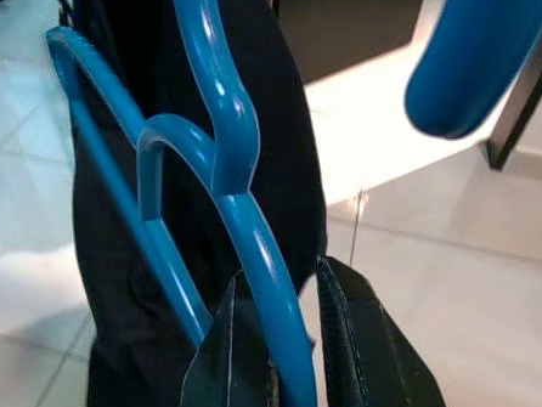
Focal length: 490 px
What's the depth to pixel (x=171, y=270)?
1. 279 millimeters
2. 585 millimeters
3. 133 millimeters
3.
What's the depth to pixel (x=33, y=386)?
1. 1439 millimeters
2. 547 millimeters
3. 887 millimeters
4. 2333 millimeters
3.
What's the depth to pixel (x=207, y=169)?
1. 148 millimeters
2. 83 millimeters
2.
